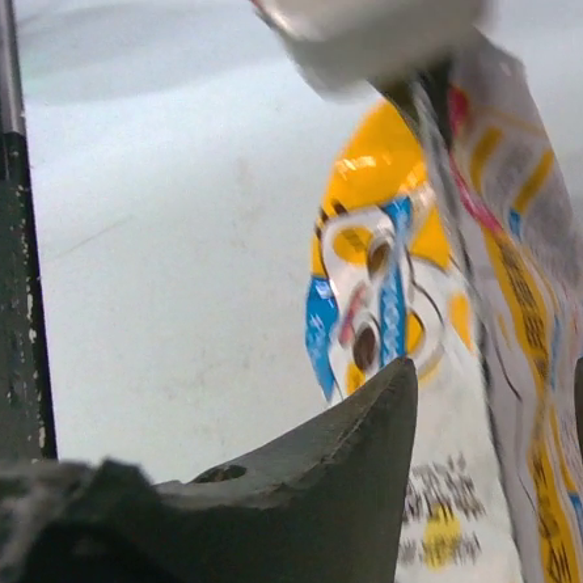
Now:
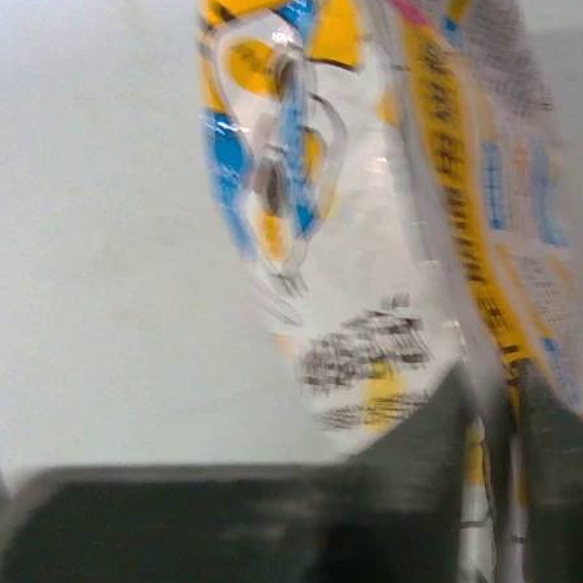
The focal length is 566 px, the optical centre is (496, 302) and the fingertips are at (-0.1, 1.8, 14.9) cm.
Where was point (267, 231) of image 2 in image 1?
[352, 381]
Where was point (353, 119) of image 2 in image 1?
[448, 311]
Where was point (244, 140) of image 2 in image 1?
[337, 301]
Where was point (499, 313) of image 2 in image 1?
[541, 469]
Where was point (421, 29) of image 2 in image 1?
[500, 236]
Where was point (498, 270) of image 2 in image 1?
[546, 427]
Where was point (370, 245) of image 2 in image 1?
[448, 414]
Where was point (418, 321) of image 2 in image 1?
[475, 481]
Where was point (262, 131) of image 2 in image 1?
[358, 297]
